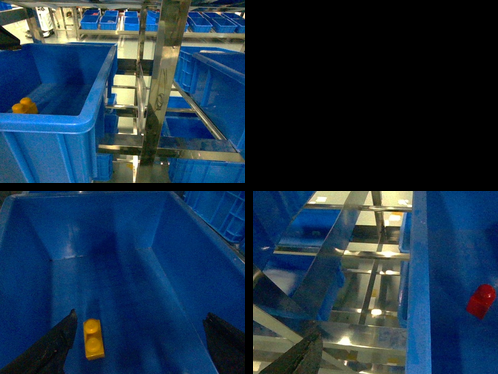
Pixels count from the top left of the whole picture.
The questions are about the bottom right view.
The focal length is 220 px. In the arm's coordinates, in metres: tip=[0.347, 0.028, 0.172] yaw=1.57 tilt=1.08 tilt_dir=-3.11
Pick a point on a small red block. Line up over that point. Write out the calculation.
Small red block: at (482, 301)
Spot straight below the gripper: (411, 368)
Gap right in the picture ≈ 0.113 m
Gap up in the picture ≈ 0.129 m
Picture right, in the arm's axes = (cos(yaw), sin(yaw)) = (cos(1.57), sin(1.57)) = (0.001, 1.000)
Picture up, in the arm's axes = (-sin(yaw), cos(yaw)) = (-1.000, 0.001)
Move = gap right × picture right + gap up × picture up = 0.113 × (0.001, 1.000) + 0.129 × (-1.000, 0.001) = (-0.129, 0.113) m
Goal = tip + move = (0.347, 0.028) + (-0.129, 0.113) = (0.218, 0.141) m
Length of the move = √((-0.129)² + 0.113²) = 0.171 m
Lined up before the move (within 0.02 m)? 0.171 ≥ 0.02, so no
